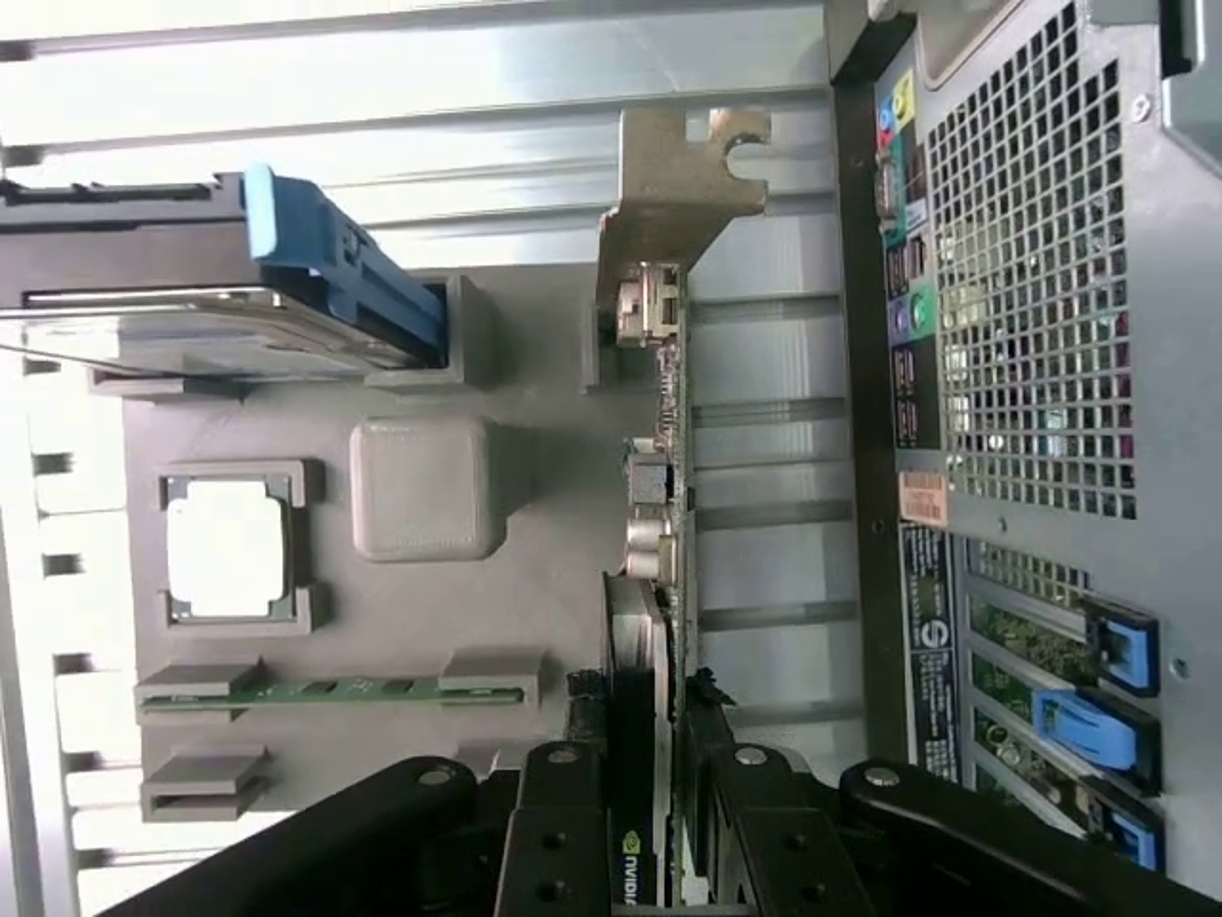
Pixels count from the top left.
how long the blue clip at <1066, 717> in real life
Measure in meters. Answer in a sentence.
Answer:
The overall length of the blue clip at <1066, 717> works out to 0.024m.
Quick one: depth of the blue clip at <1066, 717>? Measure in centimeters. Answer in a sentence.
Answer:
The blue clip at <1066, 717> has a depth from the camera of 16.7cm.
